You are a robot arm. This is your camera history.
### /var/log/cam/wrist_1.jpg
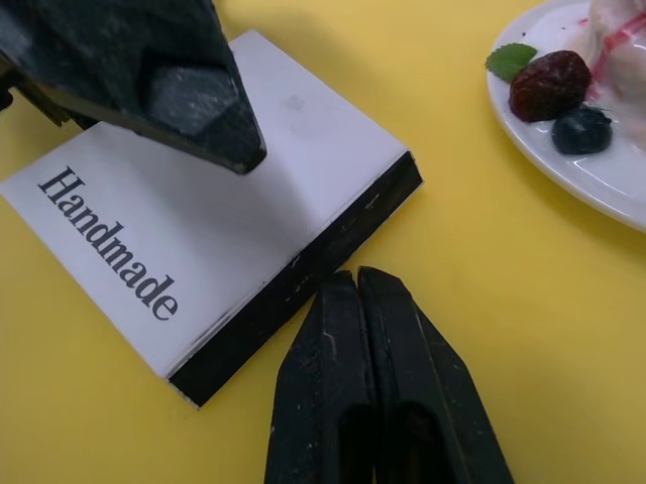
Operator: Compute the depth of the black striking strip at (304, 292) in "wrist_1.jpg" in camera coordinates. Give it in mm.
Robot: 97 mm
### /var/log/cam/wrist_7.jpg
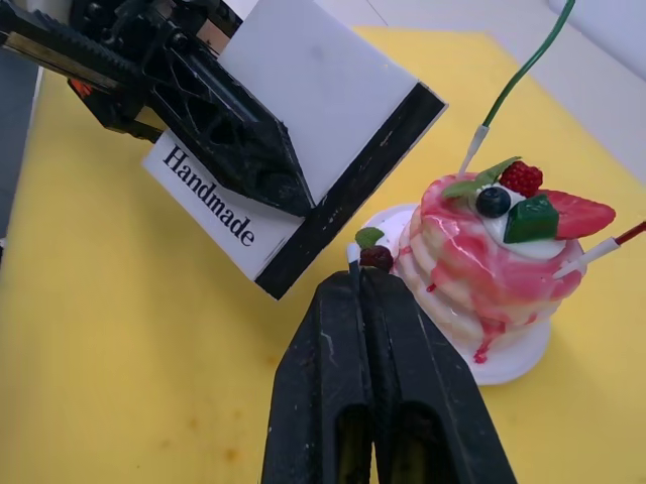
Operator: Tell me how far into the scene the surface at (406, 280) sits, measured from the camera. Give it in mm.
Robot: 208 mm
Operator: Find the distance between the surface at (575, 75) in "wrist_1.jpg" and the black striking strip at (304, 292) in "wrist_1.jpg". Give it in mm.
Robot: 95 mm
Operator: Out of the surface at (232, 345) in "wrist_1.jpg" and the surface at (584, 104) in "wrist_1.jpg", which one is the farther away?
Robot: the surface at (584, 104) in "wrist_1.jpg"
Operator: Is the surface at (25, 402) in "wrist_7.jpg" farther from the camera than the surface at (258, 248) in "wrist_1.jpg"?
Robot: yes
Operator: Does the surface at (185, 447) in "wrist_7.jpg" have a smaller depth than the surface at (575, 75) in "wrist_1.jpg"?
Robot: no
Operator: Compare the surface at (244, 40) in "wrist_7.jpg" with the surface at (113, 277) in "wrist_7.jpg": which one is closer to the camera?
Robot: the surface at (244, 40) in "wrist_7.jpg"
